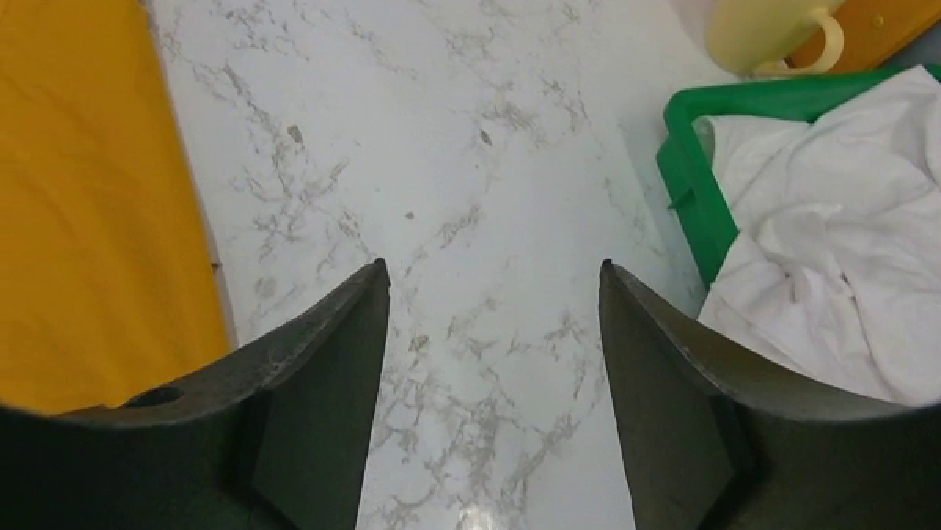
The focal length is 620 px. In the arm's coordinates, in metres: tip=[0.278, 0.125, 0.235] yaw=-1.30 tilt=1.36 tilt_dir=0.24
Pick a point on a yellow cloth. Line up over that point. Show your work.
Yellow cloth: pixel (110, 307)
Spot straight below the gripper: (437, 418)
Offset right in the picture ≈ -0.182 m
Offset up in the picture ≈ 0.052 m
Picture right, in the arm's axes = (cos(yaw), sin(yaw)) = (cos(-1.30), sin(-1.30)) = (0.267, -0.964)
Picture up, in the arm's axes = (-sin(yaw), cos(yaw)) = (0.964, 0.267)
Move = offset right × picture right + offset up × picture up = -0.182 × (0.267, -0.964) + 0.052 × (0.964, 0.267) = (0.002, 0.189) m
Target = tip + move = (0.278, 0.125) + (0.002, 0.189) = (0.280, 0.314) m
Distance to move = √(0.002² + 0.189²) = 0.189 m
Lined up before the move (within 0.02 m)? 0.189 ≥ 0.02, so no
